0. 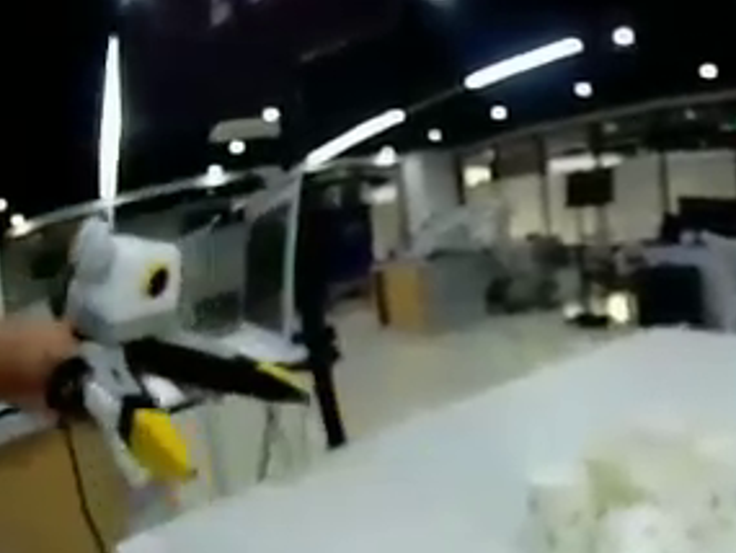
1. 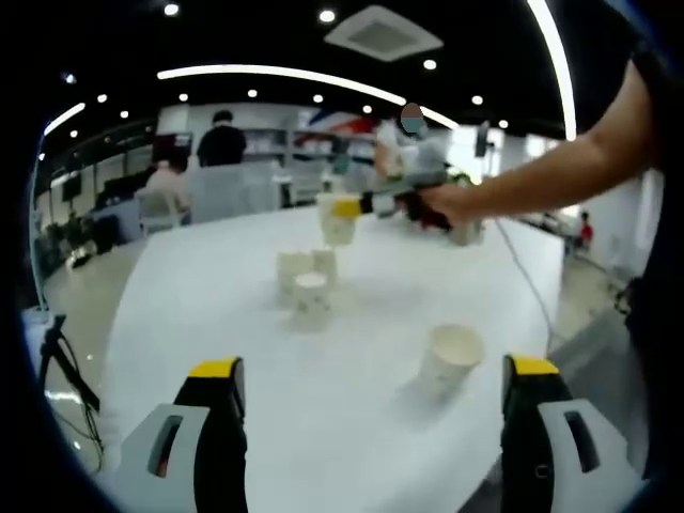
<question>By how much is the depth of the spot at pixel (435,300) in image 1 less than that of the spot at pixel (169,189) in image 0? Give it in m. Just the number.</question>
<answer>6.12</answer>
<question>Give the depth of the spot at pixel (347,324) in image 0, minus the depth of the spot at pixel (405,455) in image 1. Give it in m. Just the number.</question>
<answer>6.49</answer>
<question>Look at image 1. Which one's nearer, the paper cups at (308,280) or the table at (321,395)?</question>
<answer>table</answer>
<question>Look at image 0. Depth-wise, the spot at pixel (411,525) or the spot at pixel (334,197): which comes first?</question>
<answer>spot at pixel (411,525)</answer>
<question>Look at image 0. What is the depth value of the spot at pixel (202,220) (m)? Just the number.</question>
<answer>6.72</answer>
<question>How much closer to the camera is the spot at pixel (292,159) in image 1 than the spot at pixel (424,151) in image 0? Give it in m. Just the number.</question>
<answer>1.46</answer>
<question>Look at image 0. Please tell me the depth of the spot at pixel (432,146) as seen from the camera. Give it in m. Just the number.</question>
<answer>6.20</answer>
